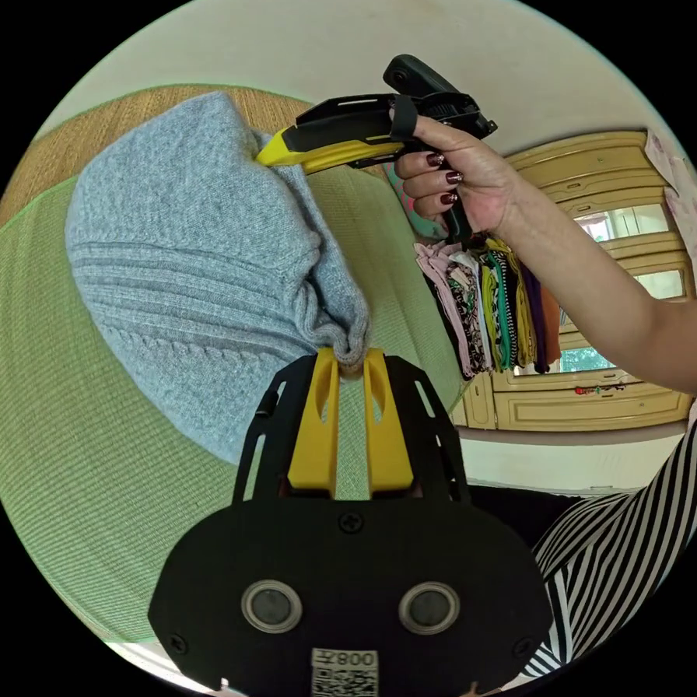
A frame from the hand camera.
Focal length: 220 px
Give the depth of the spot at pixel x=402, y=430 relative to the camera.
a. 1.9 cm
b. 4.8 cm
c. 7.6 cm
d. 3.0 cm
c
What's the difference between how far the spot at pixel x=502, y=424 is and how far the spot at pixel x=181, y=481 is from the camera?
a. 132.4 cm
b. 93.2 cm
b
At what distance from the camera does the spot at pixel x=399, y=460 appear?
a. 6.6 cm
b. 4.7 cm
a
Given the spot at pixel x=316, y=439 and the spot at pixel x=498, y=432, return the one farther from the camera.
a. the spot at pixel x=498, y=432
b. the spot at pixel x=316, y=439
a
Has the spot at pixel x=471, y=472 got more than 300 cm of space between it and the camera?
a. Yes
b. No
b
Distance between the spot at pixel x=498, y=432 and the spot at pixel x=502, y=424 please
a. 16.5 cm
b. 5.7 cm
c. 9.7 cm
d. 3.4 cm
b
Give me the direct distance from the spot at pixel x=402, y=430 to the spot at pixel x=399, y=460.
1.2 cm
